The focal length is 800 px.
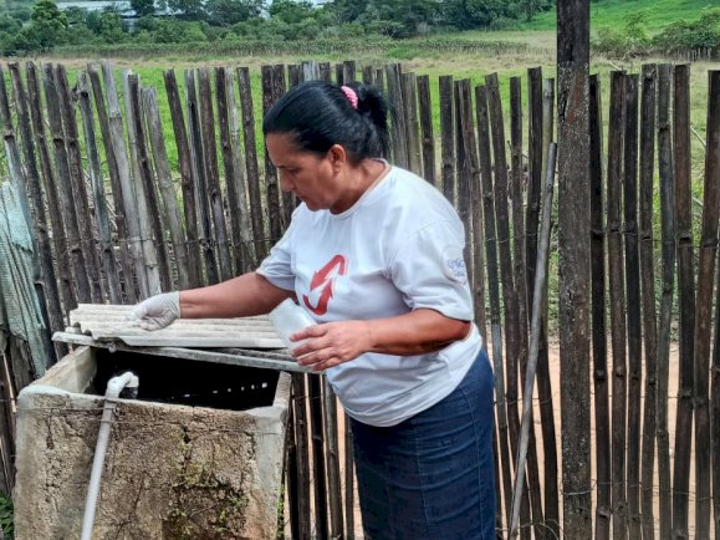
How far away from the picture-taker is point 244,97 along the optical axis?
287cm

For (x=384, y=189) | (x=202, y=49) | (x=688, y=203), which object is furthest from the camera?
(x=202, y=49)

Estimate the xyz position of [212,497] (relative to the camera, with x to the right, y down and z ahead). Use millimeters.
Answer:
(-363, 556, 1969)

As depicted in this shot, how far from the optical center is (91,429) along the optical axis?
1.98 metres

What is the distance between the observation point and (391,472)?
6.74ft

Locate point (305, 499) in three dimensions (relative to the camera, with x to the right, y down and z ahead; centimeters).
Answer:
(-23, 95, 332)

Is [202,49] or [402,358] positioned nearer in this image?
[402,358]

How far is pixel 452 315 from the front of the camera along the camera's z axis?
5.85 ft

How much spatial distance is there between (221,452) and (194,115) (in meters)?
1.43

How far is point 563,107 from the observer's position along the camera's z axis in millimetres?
2640

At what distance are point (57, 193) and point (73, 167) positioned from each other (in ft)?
0.41

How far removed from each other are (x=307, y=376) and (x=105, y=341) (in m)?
1.03

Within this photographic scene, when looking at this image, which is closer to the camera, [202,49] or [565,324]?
[565,324]

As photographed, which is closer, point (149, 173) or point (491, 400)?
point (491, 400)

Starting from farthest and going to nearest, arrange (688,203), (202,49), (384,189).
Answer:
(202,49), (688,203), (384,189)

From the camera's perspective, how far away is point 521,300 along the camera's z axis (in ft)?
9.74

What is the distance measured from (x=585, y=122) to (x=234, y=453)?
155cm

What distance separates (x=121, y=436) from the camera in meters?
1.97

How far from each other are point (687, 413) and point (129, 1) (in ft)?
152

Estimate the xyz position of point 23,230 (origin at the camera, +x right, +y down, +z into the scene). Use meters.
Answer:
(-1.29, -0.15, 3.07)

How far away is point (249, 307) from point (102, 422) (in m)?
0.53

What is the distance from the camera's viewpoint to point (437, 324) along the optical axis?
1.77 meters

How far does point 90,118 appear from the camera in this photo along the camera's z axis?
2.98m
